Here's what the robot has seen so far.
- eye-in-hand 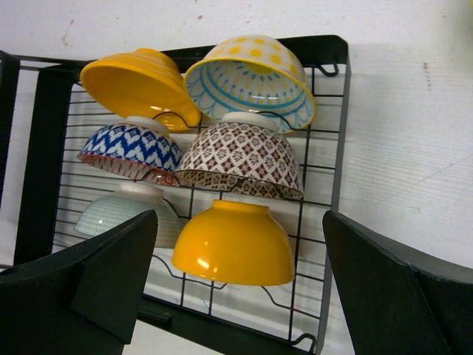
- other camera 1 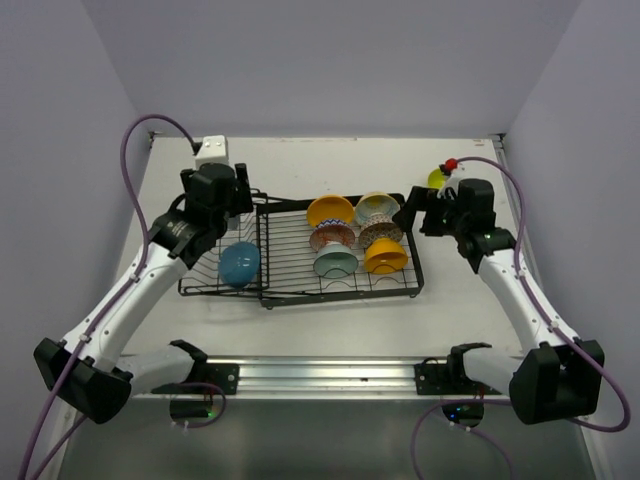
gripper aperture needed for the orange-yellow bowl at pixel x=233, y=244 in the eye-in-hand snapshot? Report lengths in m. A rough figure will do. 0.06 m.
